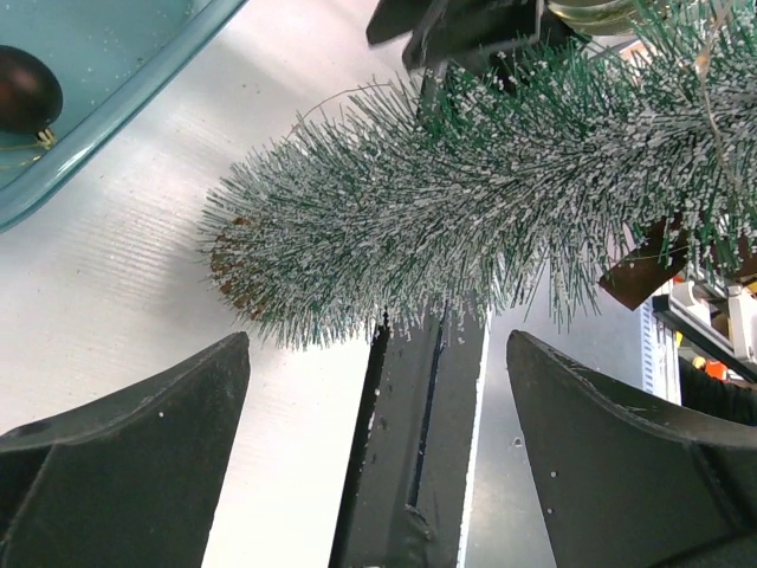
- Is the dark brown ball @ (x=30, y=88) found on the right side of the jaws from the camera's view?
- Nope.
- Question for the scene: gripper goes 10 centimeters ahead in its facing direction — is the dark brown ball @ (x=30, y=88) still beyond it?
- Yep.
